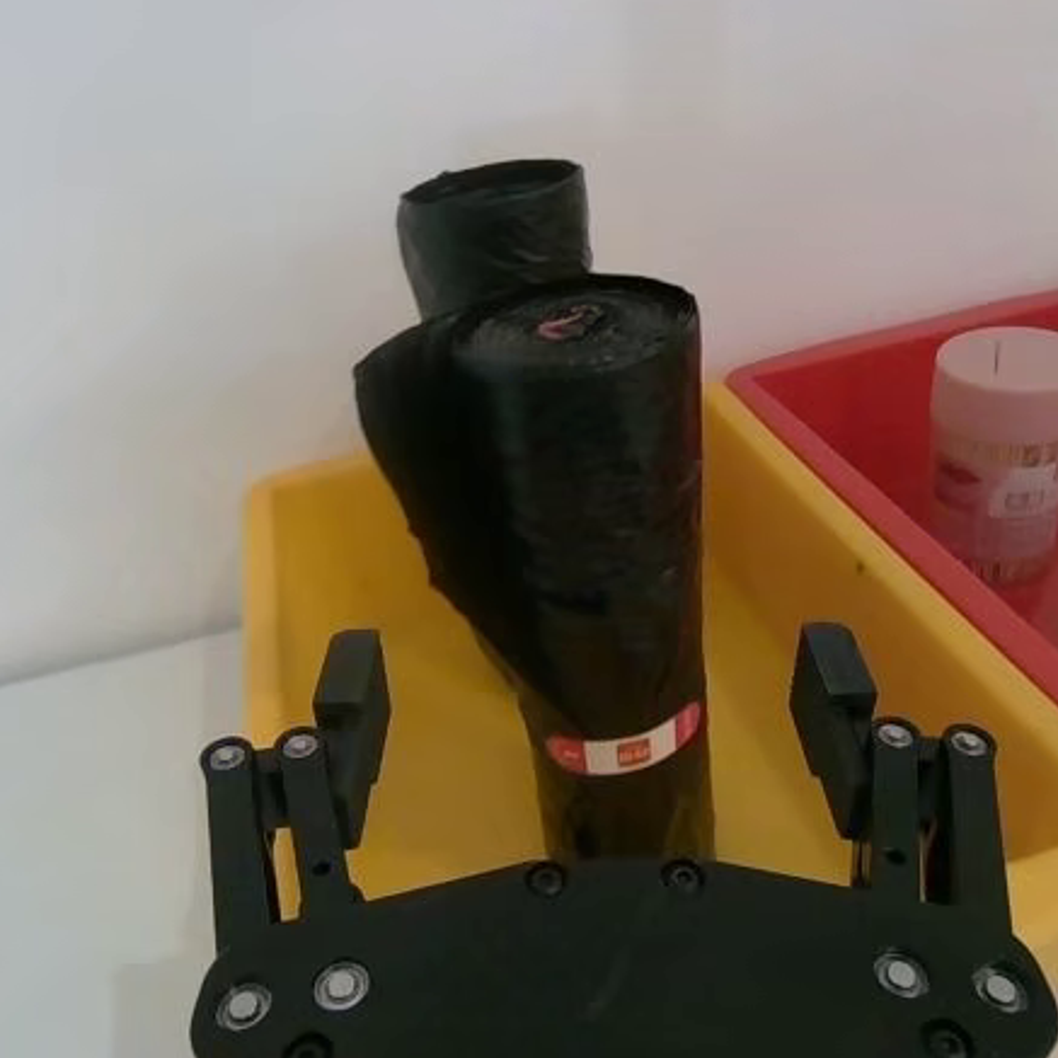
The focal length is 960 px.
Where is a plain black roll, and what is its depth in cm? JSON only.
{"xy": [490, 231], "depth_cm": 25.5}
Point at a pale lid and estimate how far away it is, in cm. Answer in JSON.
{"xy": [1010, 383], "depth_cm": 32.4}
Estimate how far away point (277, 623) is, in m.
0.304
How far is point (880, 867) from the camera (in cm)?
13.2
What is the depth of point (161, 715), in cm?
39.2
